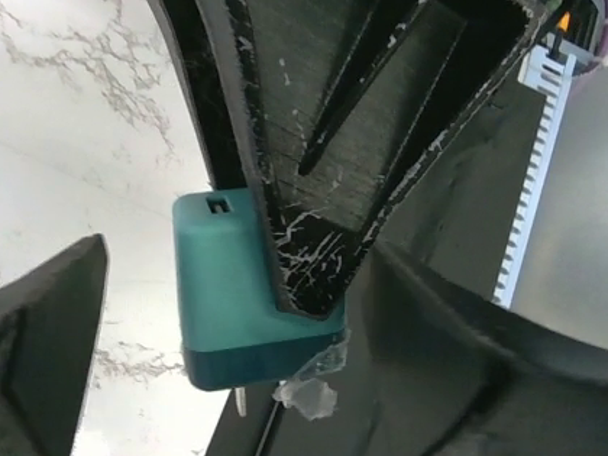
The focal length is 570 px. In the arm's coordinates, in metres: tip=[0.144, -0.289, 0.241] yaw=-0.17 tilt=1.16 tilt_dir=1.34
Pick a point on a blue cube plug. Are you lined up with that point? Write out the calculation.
Blue cube plug: pixel (243, 340)
Spot straight below the gripper: (230, 246)
Offset right in the image ≈ 0.002 m
Offset up in the image ≈ -0.024 m
Image right, in the arm's axes = (cos(yaw), sin(yaw)) = (cos(-0.17), sin(-0.17)) = (0.986, -0.169)
Image up, in the arm's axes = (-sin(yaw), cos(yaw)) = (0.169, 0.986)
Move = offset right * image right + offset up * image up = 0.002 * (0.986, -0.169) + (-0.024) * (0.169, 0.986) = (-0.002, -0.024) m
Goal = tip + move = (0.144, -0.289) + (-0.002, -0.024) = (0.142, -0.313) m
Length of the move = sqrt((-0.002)^2 + (-0.024)^2) = 0.024 m
Lined up (within 0.02 m)? 0.024 >= 0.02, so no
